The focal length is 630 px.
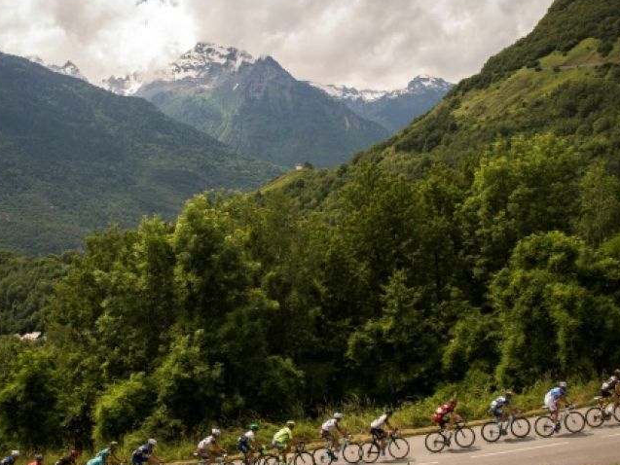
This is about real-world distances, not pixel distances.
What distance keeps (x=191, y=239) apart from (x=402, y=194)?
13.2 metres

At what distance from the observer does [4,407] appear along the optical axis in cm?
3501

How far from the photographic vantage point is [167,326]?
3334 centimetres

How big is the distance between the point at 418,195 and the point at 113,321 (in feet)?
62.2

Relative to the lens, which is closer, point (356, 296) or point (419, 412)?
point (419, 412)

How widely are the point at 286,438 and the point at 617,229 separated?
28595 millimetres

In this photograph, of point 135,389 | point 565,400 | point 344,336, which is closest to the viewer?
point 565,400

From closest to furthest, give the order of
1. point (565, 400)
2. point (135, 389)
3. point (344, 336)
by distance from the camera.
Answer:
1. point (565, 400)
2. point (135, 389)
3. point (344, 336)

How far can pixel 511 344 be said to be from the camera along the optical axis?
99.8 ft

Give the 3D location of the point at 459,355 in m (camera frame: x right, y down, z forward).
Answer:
(7.74, 6.34, 32.93)

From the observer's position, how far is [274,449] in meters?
22.9

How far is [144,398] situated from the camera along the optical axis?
29.3 m

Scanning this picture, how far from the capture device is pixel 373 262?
122ft

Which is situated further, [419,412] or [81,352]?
[81,352]

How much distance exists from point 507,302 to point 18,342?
3241 centimetres

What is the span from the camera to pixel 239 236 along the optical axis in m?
33.7

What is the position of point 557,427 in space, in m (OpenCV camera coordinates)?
(8.82, 6.95, 22.86)

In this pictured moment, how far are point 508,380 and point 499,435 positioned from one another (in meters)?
7.35

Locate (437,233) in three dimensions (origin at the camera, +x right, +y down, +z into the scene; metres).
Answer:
(7.47, 0.08, 37.01)

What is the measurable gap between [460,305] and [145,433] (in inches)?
698

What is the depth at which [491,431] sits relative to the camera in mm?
23779

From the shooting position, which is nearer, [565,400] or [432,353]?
[565,400]

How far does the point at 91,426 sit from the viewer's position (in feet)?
110
